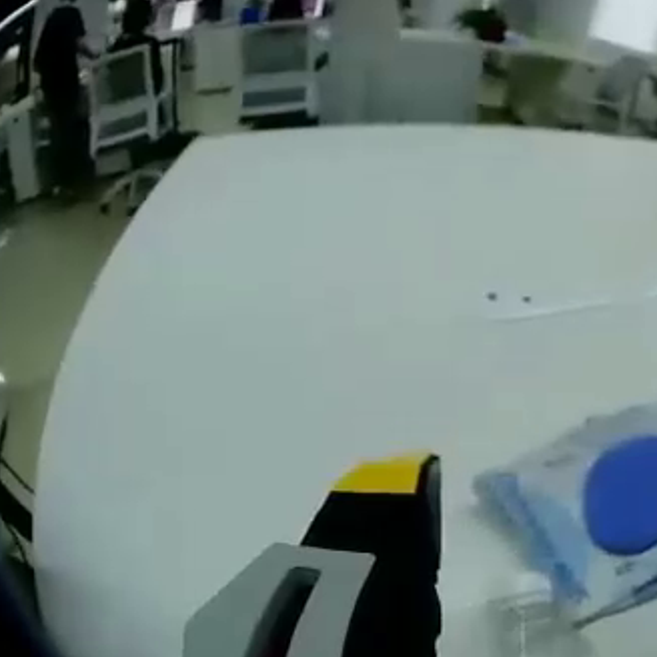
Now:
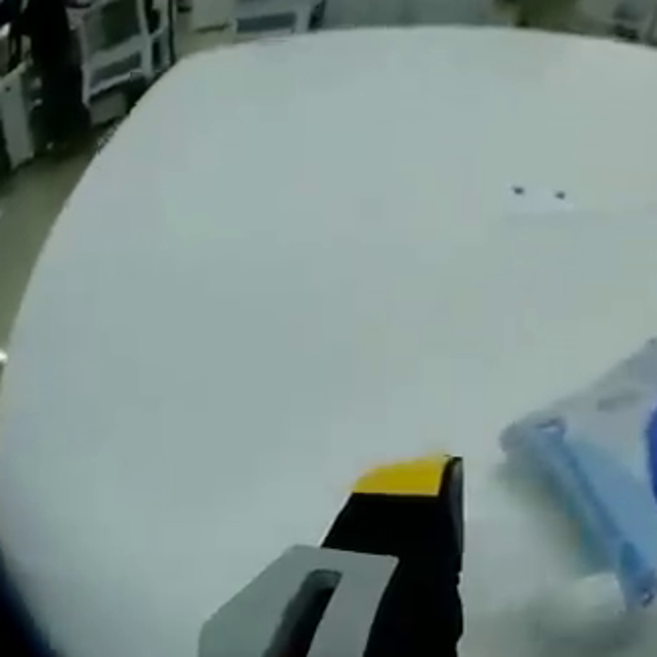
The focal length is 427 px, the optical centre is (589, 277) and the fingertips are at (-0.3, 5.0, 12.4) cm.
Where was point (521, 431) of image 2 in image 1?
[485, 480]
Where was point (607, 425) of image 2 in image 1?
[551, 478]
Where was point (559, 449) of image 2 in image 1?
[513, 495]
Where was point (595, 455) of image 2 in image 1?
[542, 500]
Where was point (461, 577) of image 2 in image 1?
[439, 576]
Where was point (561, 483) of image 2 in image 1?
[515, 520]
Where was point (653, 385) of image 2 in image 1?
[589, 449]
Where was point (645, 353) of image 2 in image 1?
[583, 427]
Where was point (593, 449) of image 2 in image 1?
[540, 496]
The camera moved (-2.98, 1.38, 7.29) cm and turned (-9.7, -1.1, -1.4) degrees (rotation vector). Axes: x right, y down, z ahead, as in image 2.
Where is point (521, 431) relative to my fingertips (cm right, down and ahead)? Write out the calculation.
In image 1: (485, 480)
Lens distortion: too large to triangulate
Depth: about 15.9 cm
Right of the camera: about -2.7 cm
Down from the camera: about 6.0 cm
From the fingertips = (right, down, depth) - fingertips = (-2.7, 6.0, 15.9) - (-0.3, 5.0, 12.4) = (-2.4, 1.0, 3.5) cm
Between the fingers? no
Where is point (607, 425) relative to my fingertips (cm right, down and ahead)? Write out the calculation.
In image 1: (551, 478)
Lens distortion: too large to triangulate
Depth: about 18.8 cm
Right of the camera: about 0.8 cm
Down from the camera: about 6.8 cm
From the fingertips = (right, down, depth) - fingertips = (0.8, 6.8, 18.8) - (-0.3, 5.0, 12.4) = (1.1, 1.8, 6.4) cm
Between the fingers? no
